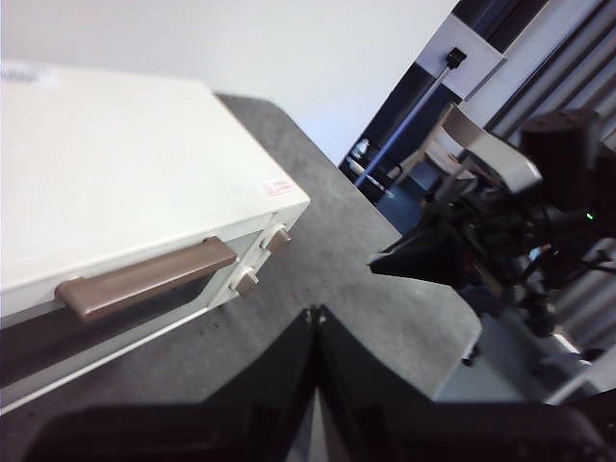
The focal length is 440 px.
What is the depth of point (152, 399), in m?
0.439
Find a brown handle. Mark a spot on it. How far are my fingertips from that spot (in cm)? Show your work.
Where the fingertips would meet: pixel (318, 336), depth ≈ 12.3 cm
Brown handle: pixel (99, 295), depth ≈ 26.3 cm
Forward = object depth − fingertip depth = 26.3 − 12.3 = 14.0 cm
Right of the fingertips ≈ -13.0 cm
Down from the fingertips ≈ 0.9 cm
Straight-line distance = √(forward² + right² + down²) = √(14.0² + (-13.0)² + 0.9²) = 19.1 cm
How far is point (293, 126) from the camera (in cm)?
112.4
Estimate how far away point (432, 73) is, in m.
1.643
